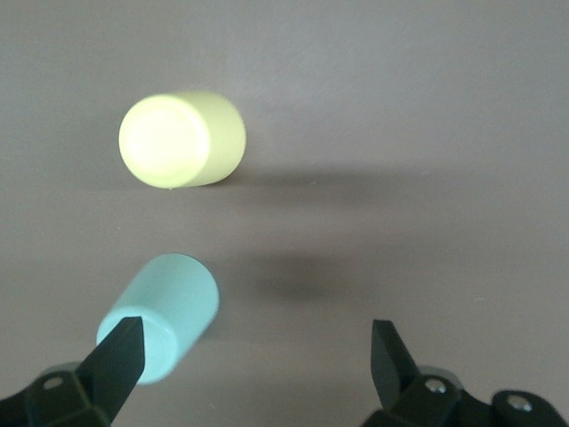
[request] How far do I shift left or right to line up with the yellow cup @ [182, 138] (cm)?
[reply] left: 5.1 centimetres
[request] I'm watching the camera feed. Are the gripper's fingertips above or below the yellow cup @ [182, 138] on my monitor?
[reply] below
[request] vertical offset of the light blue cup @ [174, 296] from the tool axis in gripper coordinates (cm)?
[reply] down: 3.1 centimetres
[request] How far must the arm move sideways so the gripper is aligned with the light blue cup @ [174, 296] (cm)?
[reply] left: 6.9 centimetres
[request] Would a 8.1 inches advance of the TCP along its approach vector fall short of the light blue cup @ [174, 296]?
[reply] no
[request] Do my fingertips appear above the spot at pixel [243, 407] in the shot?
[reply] yes
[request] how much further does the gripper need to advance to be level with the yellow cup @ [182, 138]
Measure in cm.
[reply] 7.8 centimetres
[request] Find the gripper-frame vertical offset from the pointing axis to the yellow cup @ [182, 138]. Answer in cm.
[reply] up: 8.1 centimetres
